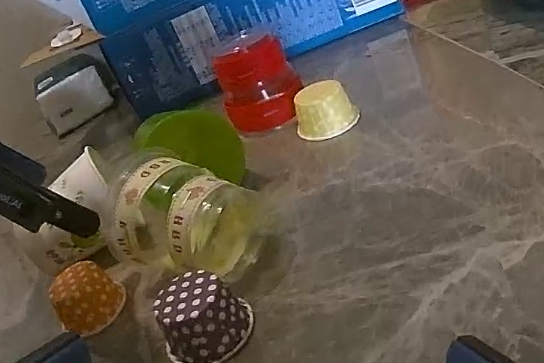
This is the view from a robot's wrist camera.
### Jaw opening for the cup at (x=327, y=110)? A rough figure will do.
4 centimetres.

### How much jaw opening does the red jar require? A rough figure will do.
6 centimetres.

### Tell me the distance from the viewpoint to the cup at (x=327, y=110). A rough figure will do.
41 centimetres.

